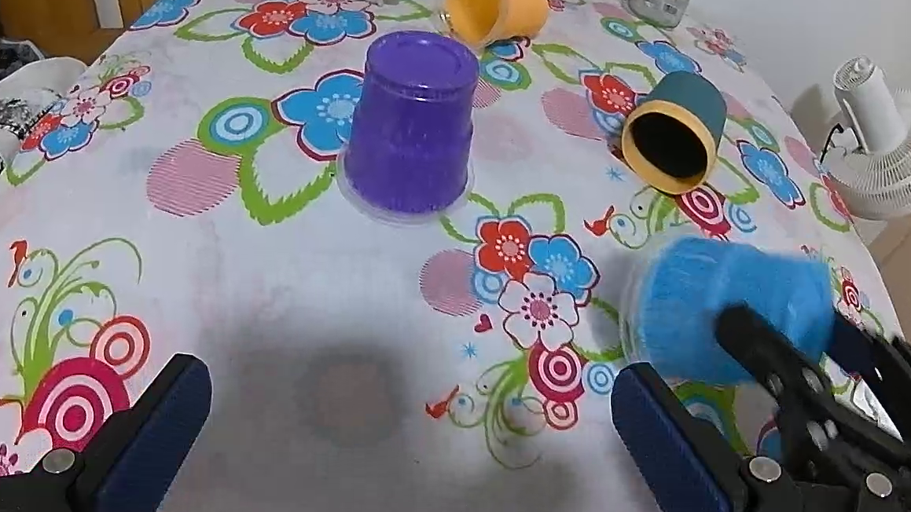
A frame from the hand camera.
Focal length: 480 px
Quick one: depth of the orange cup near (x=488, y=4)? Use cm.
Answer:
~37.2 centimetres
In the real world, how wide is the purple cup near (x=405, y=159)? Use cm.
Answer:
~5.8 centimetres
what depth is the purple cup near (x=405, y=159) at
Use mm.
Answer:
~229 millimetres
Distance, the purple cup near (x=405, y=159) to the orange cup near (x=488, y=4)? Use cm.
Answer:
~21.9 centimetres
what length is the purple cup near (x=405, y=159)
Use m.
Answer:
~0.094 metres
